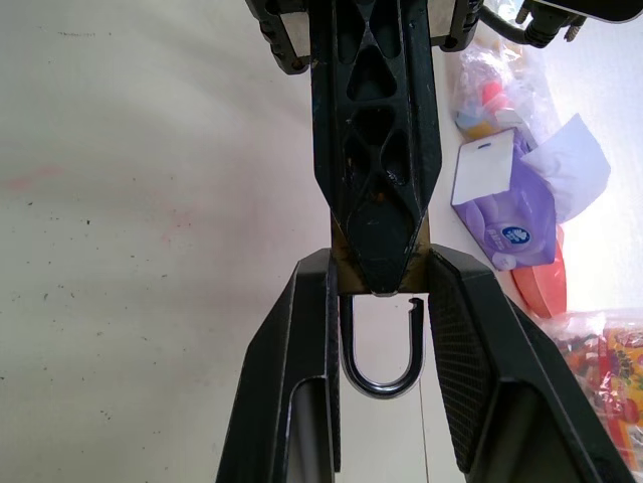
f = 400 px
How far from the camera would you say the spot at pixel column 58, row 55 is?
The z-distance from the camera to the spot at pixel column 58, row 55 is 15.4cm.
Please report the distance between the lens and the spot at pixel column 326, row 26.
The camera is separated from the spot at pixel column 326, row 26 by 9.3cm.
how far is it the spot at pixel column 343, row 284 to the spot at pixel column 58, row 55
A straight line from the spot at pixel column 343, row 284 to the spot at pixel column 58, row 55 would be 14.9cm long.
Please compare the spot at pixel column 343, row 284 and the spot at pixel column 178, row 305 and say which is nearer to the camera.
Of the spot at pixel column 343, row 284 and the spot at pixel column 178, row 305, the shallower in depth is the spot at pixel column 343, row 284.
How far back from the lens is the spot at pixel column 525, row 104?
The estimated depth of the spot at pixel column 525, row 104 from the camera is 38.4cm.
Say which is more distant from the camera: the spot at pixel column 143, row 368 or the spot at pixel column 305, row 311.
Of the pair the spot at pixel column 143, row 368 and the spot at pixel column 305, row 311, the one farther out is the spot at pixel column 143, row 368.
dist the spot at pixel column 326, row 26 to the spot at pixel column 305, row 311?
The vector from the spot at pixel column 326, row 26 to the spot at pixel column 305, row 311 has a length of 6.7cm.
